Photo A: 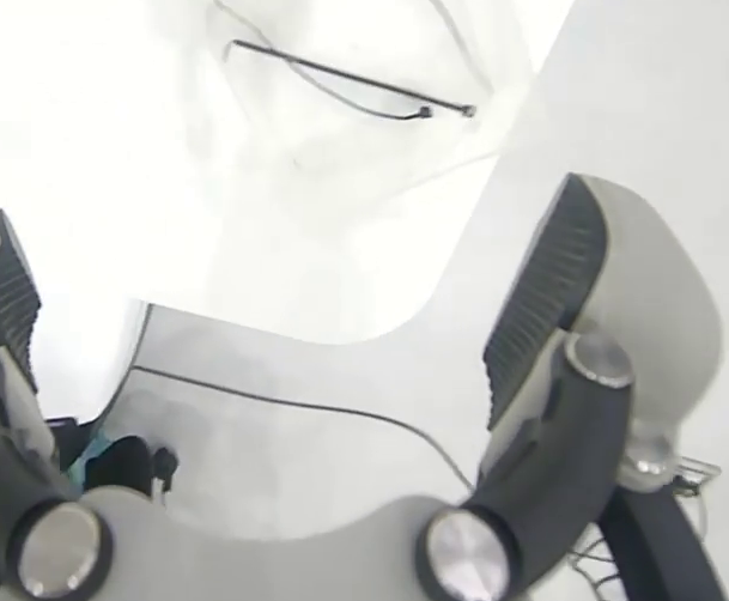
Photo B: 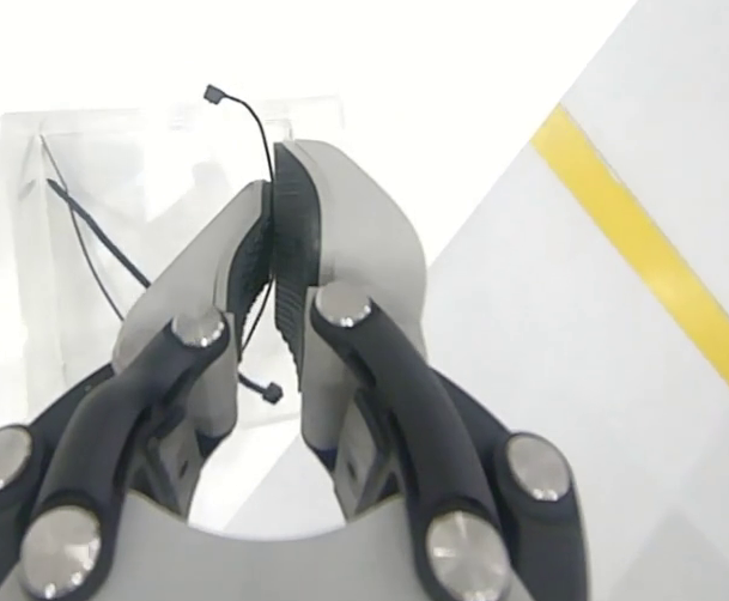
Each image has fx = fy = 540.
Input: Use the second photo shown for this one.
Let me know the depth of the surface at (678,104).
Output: It's 45.8 inches away.
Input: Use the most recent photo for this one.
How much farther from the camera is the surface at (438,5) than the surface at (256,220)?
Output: 4.0 inches.
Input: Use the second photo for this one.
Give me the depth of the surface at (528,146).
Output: Approximately 40.7 inches.
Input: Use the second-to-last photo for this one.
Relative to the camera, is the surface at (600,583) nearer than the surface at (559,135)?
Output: Nope
